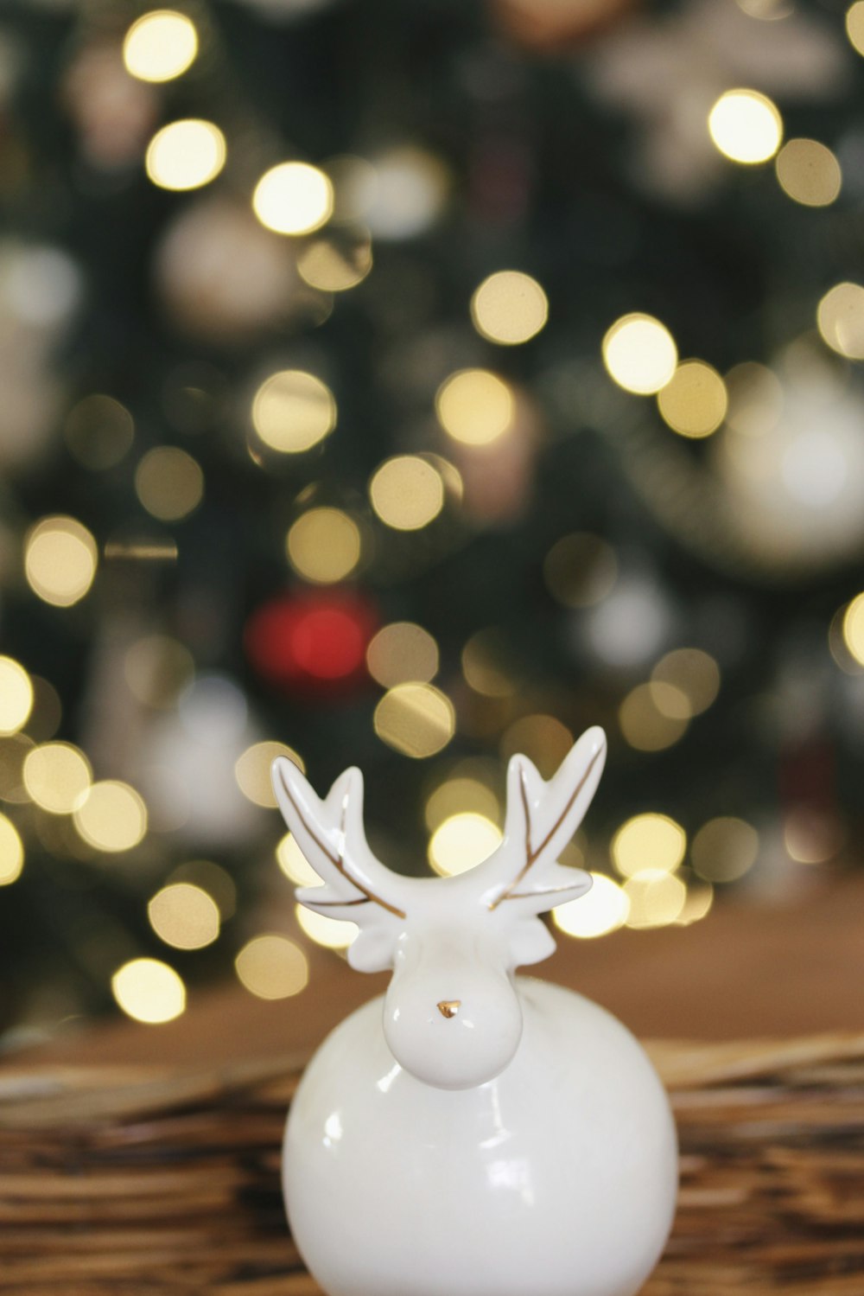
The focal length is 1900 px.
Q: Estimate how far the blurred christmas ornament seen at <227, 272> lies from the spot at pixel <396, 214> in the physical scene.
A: 9.1 centimetres
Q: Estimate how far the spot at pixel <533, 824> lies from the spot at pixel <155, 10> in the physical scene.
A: 63.9 centimetres
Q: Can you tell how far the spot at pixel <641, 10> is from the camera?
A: 96.7 centimetres
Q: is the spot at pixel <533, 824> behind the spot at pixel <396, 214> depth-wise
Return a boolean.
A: False
